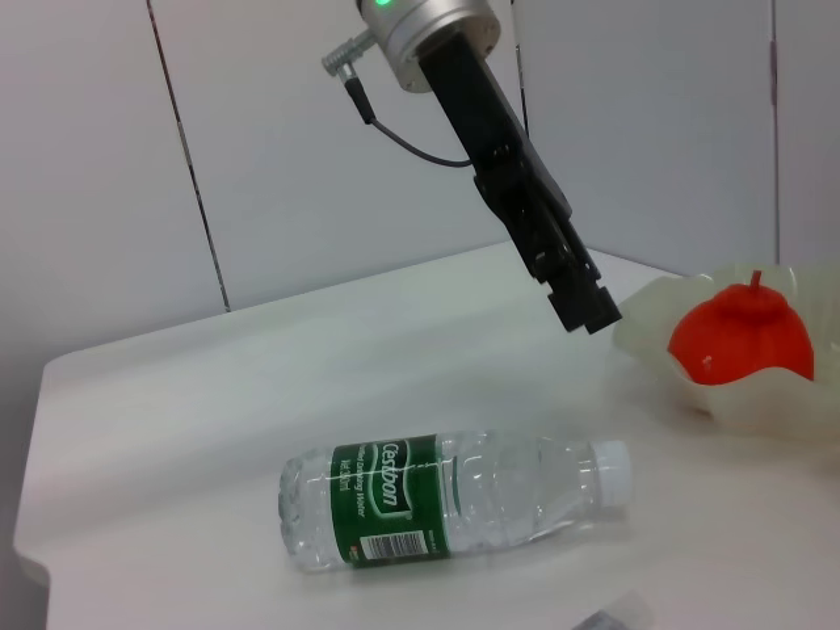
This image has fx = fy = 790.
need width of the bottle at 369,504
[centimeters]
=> 6.0
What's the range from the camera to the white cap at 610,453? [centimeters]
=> 40.6
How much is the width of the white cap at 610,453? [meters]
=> 0.015
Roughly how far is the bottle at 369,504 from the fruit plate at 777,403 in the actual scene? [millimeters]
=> 233
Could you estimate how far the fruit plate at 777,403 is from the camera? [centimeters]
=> 44.5
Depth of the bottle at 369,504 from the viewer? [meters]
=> 0.392
